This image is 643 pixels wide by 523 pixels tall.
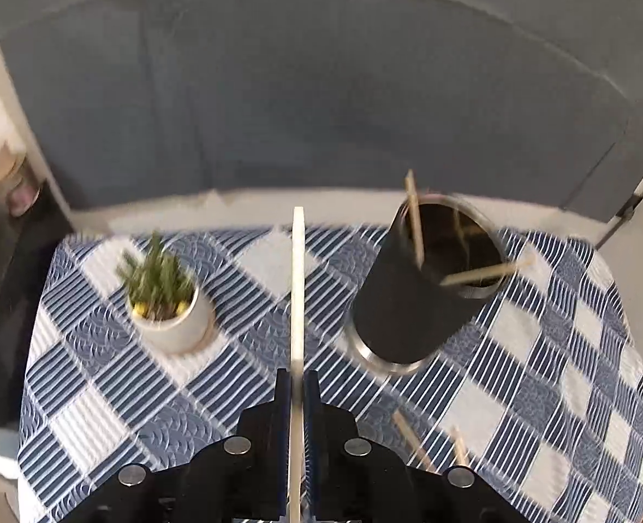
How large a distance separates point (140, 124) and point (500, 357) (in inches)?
20.89

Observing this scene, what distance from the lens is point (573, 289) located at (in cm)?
48.0

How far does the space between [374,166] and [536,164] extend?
0.990ft

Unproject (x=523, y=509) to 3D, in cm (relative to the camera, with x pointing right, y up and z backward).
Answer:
(25.0, -27.7, -26.0)

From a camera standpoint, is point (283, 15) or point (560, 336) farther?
point (560, 336)

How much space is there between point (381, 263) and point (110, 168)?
1.201ft

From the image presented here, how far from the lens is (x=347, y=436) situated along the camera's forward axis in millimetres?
78

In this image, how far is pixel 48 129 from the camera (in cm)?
29.6

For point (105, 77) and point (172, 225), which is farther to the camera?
point (172, 225)

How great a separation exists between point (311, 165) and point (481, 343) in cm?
32.2

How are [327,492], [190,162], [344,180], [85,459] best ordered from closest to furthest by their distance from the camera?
[327,492] < [85,459] < [190,162] < [344,180]

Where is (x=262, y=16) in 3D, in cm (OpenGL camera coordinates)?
(-5.2, 24.7, -26.7)

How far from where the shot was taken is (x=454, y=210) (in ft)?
0.931

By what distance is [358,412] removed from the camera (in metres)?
0.313

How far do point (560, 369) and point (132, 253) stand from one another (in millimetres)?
610

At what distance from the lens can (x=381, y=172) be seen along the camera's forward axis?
473 mm

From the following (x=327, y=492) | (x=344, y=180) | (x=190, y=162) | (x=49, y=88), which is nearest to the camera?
(x=327, y=492)

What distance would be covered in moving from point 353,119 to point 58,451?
0.508 m

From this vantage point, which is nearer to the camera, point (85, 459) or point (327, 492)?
point (327, 492)

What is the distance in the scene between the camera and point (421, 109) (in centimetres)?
38.6

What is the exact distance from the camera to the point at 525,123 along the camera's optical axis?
40.7 centimetres

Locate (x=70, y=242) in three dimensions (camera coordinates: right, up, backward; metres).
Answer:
(-0.352, 0.037, -0.379)

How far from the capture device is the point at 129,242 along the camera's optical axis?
386mm
